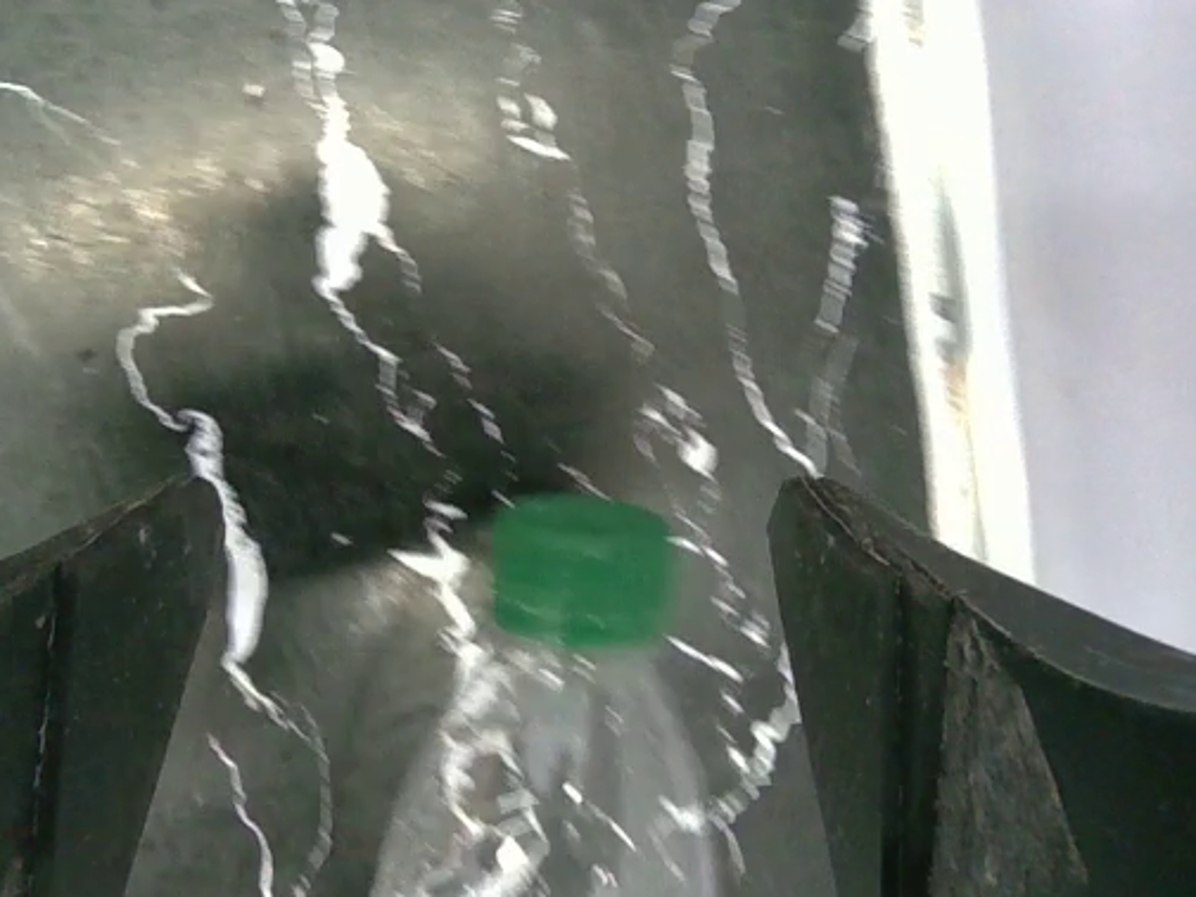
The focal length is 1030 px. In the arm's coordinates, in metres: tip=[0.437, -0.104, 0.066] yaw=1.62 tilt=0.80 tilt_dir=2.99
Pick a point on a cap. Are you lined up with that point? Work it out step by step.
Cap: at (580, 546)
Going straight down, the gripper lands at: (448, 441)
Gap right in the picture ≈ 0.023 m
Gap up in the picture ≈ -0.018 m
Picture right, in the arm's axes = (cos(yaw), sin(yaw)) = (cos(1.62), sin(1.62)) = (-0.049, 0.999)
Picture up, in the arm's axes = (-sin(yaw), cos(yaw)) = (-0.999, -0.049)
Move = gap right * picture right + gap up * picture up = 0.023 * (-0.049, 0.999) + (-0.018) * (-0.999, -0.049) = (0.017, 0.024) m
Goal = tip + move = (0.437, -0.104) + (0.017, 0.024) = (0.454, -0.080) m
Distance to move = sqrt(0.017^2 + 0.024^2) = 0.029 m
Lined up (within 0.02 m)? 0.029 >= 0.02, so no
